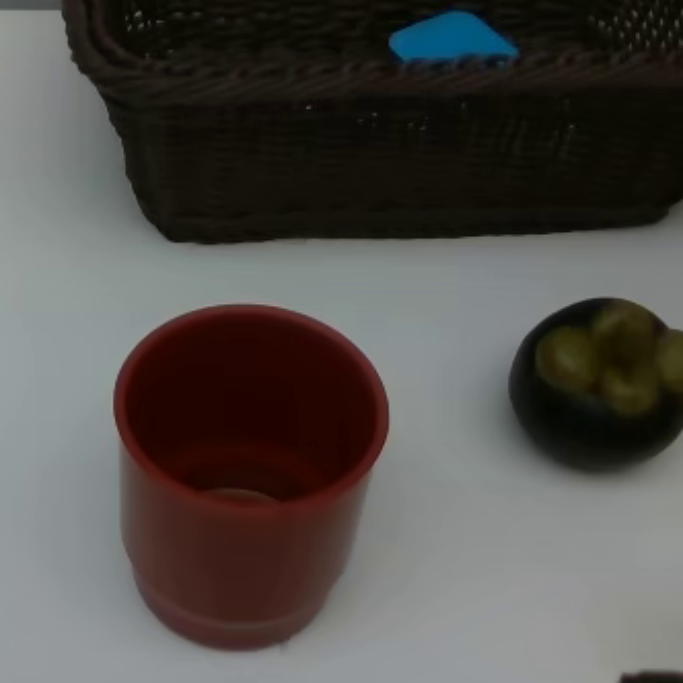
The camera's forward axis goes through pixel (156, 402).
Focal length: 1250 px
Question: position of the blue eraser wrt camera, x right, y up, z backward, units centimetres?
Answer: (14.1, 17.3, -59.0)

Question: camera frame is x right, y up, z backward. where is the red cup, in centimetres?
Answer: (3.1, -0.2, -41.9)

